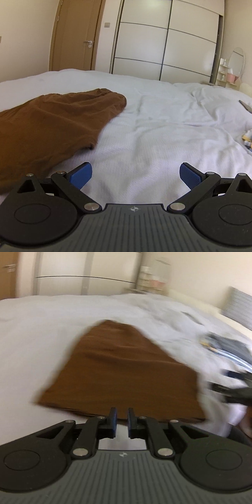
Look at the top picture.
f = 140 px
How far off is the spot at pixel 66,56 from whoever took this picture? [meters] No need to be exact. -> 2.13 m.
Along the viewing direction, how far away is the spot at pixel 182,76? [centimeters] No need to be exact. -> 210 cm.
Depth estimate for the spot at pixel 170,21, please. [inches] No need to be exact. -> 70 in.
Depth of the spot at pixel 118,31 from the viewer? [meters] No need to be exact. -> 1.94 m.
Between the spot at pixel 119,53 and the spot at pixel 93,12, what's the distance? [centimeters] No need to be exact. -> 89 cm.
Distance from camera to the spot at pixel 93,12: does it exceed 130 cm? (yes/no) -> Yes.
